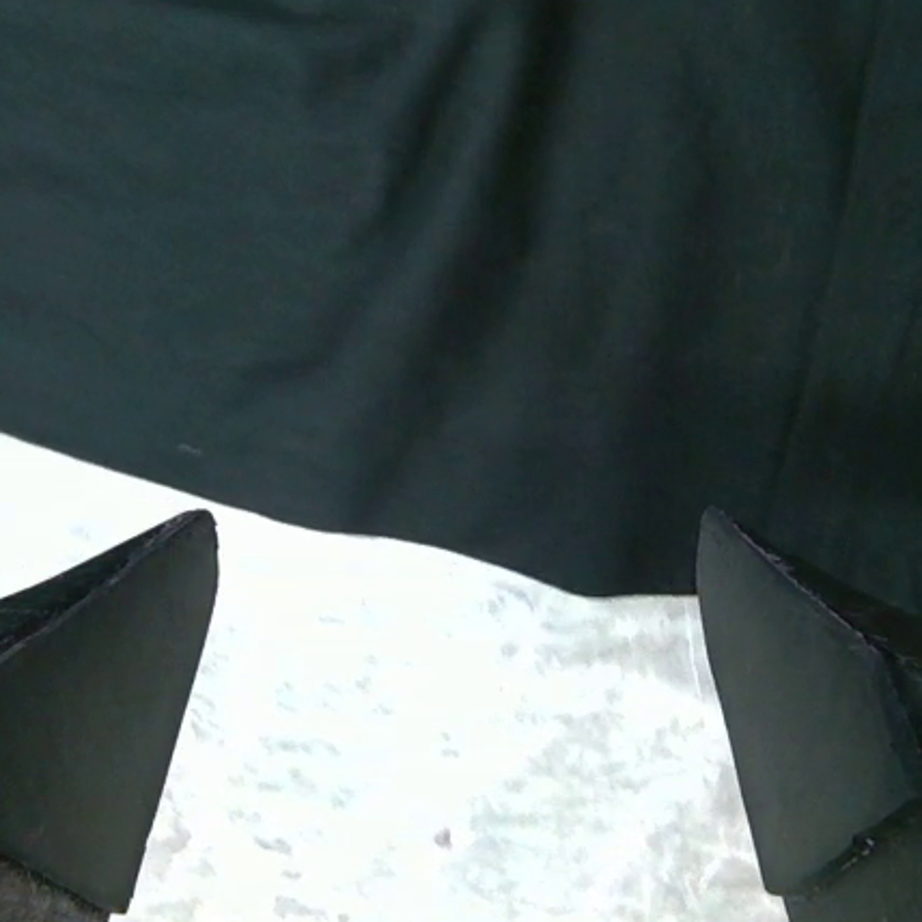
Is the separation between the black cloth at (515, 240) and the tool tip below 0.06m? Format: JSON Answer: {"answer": false}
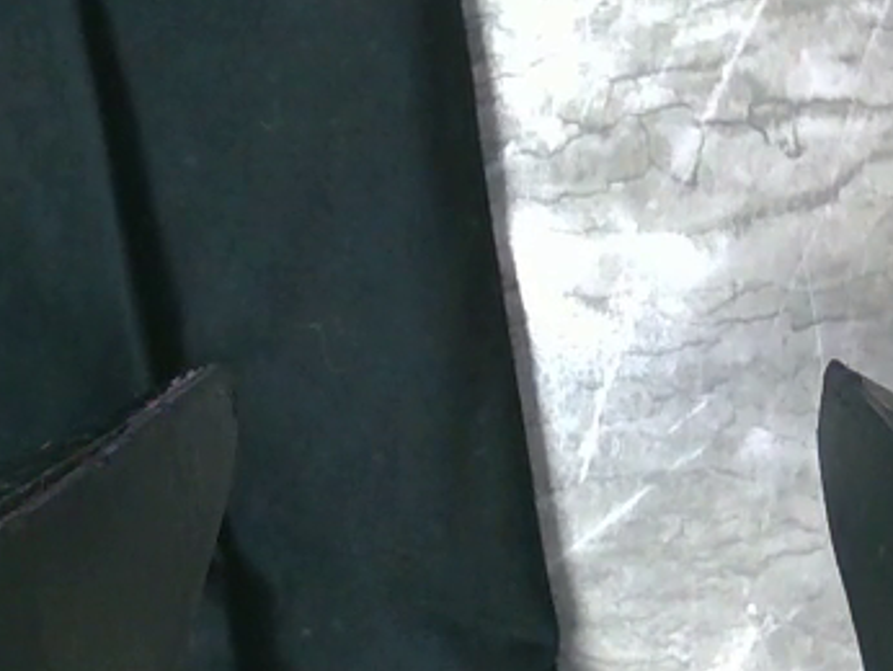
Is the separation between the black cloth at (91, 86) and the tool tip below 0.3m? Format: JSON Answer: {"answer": true}
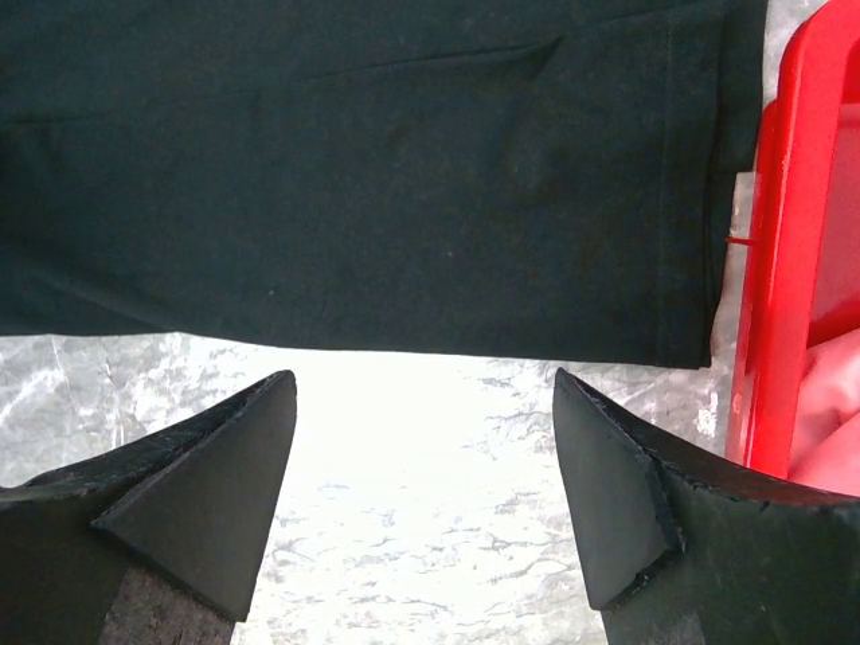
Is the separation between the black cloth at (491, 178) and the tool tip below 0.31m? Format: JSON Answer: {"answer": true}
